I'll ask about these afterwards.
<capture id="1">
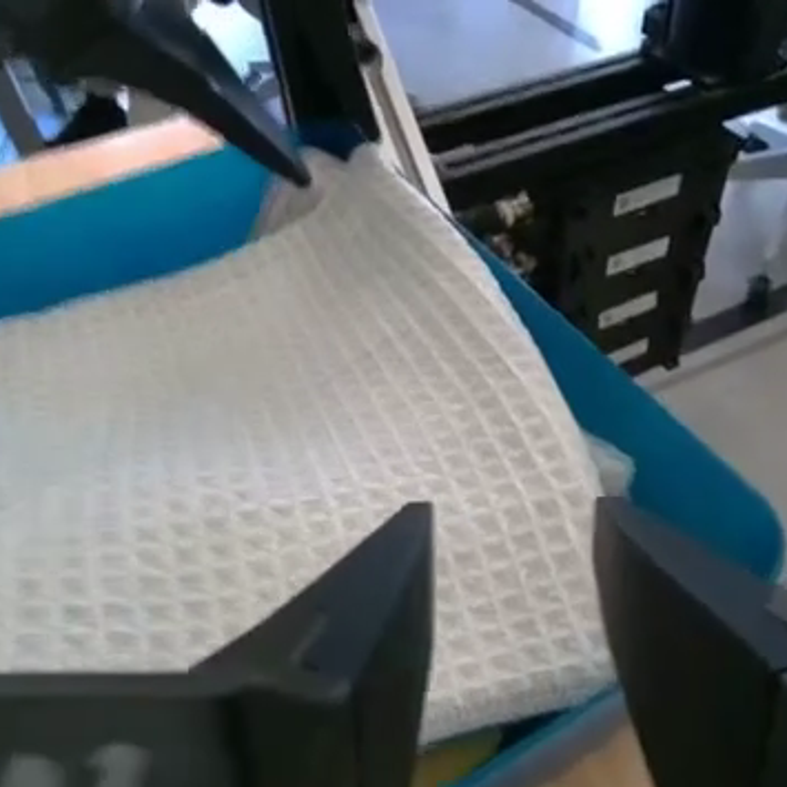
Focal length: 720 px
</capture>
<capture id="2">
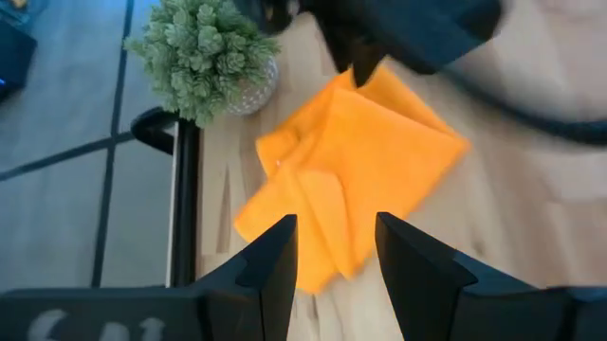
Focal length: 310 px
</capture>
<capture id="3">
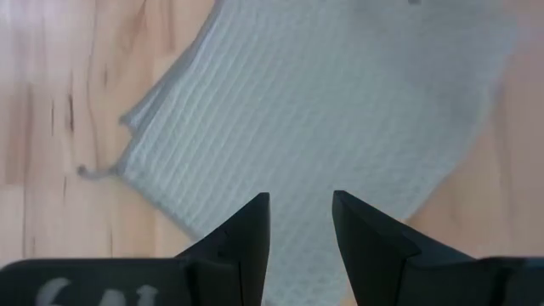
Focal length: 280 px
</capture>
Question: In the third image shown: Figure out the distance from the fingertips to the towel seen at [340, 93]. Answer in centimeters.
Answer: 8.9cm.

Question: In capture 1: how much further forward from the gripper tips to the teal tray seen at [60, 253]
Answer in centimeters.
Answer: 18.2cm.

